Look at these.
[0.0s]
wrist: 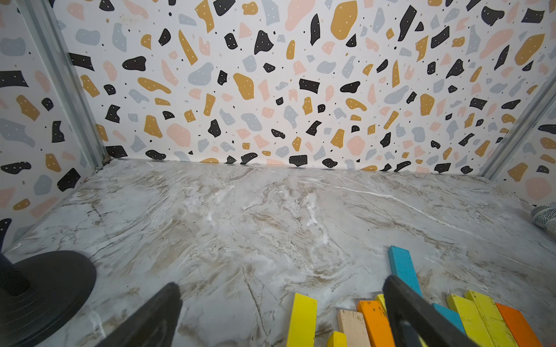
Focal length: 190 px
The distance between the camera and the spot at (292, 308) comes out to 10.0 inches.
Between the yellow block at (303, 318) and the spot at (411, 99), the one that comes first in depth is the yellow block at (303, 318).
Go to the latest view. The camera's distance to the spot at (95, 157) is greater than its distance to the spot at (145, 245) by 7.0 inches.
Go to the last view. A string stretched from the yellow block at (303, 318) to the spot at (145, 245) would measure 10.0 inches.
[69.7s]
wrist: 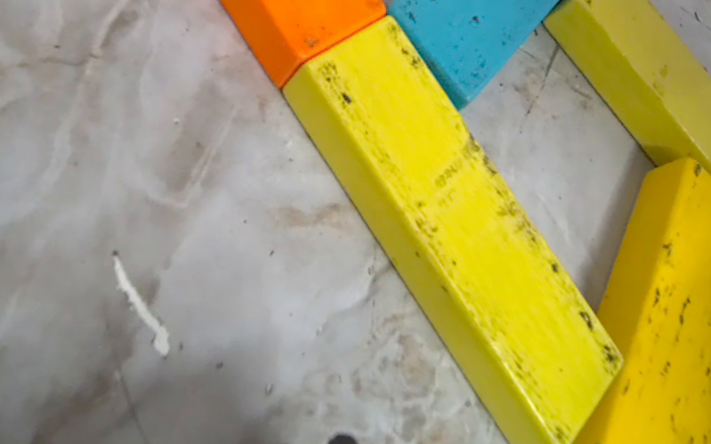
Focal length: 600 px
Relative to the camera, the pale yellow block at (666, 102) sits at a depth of 7.1 inches.
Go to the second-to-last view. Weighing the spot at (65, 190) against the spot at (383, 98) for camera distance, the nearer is the spot at (65, 190).
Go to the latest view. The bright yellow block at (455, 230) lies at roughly 5.1 inches from the camera.
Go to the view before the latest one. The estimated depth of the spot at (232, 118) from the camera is 19.9 inches.
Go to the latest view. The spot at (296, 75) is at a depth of 4.9 inches.
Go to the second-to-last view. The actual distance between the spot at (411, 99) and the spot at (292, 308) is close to 22.7 inches.
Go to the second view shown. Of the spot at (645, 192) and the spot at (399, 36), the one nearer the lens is the spot at (399, 36).
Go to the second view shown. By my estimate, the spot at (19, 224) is 3.9 inches from the camera.
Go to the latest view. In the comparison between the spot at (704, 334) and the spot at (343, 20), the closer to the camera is the spot at (343, 20).
